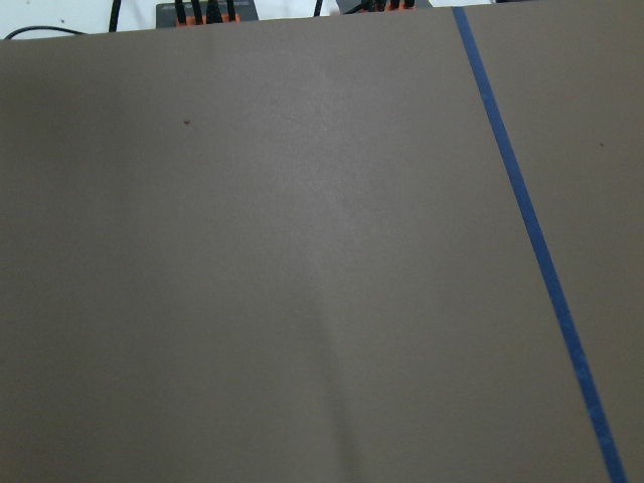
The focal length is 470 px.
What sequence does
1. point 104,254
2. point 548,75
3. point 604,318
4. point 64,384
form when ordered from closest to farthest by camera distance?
point 64,384, point 104,254, point 604,318, point 548,75

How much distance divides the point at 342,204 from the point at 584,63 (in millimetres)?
232

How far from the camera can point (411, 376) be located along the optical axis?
0.881 feet

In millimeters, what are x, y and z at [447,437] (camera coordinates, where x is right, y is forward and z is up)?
(69, 260, -110)

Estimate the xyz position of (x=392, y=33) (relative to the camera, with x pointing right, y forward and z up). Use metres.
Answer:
(0.053, 0.352, 0.156)

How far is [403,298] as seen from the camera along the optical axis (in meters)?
0.284

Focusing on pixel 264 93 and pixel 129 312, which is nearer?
pixel 129 312

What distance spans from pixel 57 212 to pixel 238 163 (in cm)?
11.2

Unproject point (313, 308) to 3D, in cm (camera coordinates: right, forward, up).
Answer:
(-0.6, 27.5, -4.1)

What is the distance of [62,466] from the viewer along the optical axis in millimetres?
234

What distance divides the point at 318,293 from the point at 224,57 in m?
0.180

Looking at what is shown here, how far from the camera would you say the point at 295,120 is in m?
0.317

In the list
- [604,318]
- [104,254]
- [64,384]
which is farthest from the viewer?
[604,318]

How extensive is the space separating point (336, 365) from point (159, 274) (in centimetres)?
11.6

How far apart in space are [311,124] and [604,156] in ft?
0.698

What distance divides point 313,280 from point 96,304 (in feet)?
0.408

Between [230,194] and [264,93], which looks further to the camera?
[264,93]

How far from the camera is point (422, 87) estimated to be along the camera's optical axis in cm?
33.8

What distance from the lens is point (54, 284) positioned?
10.38 inches

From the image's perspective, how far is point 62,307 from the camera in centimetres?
26.0

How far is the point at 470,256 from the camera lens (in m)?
0.298

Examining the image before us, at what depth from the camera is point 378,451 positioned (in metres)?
0.253

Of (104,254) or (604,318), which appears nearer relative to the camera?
(104,254)
